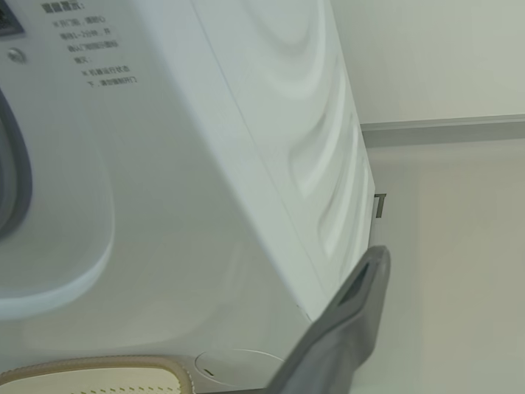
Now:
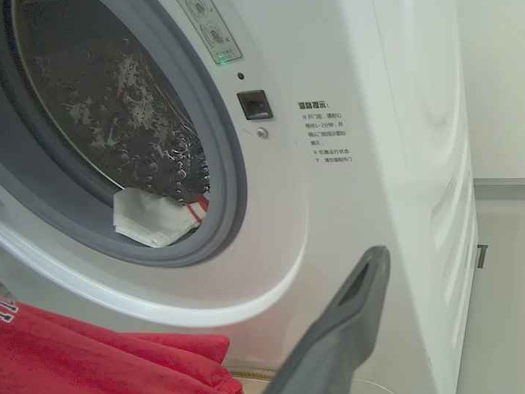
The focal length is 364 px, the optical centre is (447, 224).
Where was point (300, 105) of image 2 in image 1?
[45, 7]
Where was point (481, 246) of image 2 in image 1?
[379, 195]
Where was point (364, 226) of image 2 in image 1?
[181, 170]
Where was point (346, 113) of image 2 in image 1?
[111, 16]
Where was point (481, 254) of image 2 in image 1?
[379, 203]
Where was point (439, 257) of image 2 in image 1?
[311, 205]
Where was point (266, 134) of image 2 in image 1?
[21, 57]
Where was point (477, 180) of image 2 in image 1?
[367, 125]
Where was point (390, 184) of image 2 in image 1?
[202, 113]
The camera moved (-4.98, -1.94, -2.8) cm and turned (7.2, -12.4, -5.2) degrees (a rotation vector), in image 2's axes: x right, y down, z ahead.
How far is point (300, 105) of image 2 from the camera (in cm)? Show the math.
Same point in image 1: (45, 7)
Lens distortion: too large to triangulate
Depth by eye ≈ 24.3 cm
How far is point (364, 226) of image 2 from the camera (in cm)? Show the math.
Same point in image 1: (181, 170)
Lens distortion: too large to triangulate
Depth by eye ≈ 29.7 cm
